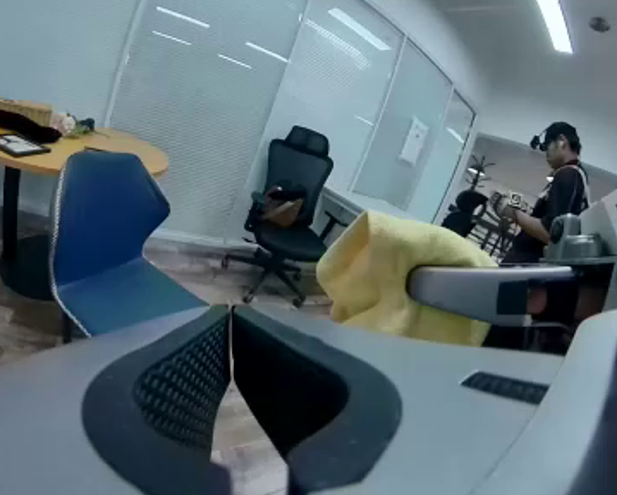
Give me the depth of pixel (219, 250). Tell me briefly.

Somewhere near 1.985 meters.

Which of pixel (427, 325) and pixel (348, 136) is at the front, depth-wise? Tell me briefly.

That would be pixel (427, 325).

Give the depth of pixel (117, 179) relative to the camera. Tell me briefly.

Pixel (117, 179) sits about 0.604 meters away.

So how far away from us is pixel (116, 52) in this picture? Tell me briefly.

Roughly 0.907 meters.

